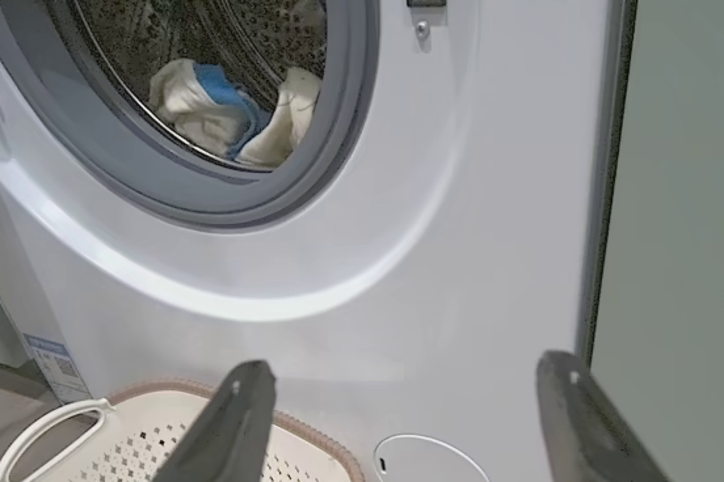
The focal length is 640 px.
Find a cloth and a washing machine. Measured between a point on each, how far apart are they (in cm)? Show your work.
Cloth: pixel (197, 100), depth ≈ 53.3 cm
Washing machine: pixel (227, 47), depth ≈ 51.7 cm
Gap in the image plane ≈ 4.8 cm
Depth gap = 53.3 − 51.7 = 1.6 cm
Distance = √(gap in the image plane² + depth gap²) = √(4.8² + 1.6²) = 5.1 cm
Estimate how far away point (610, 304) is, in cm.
38.5
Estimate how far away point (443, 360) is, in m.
0.462
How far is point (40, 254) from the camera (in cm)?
58.3
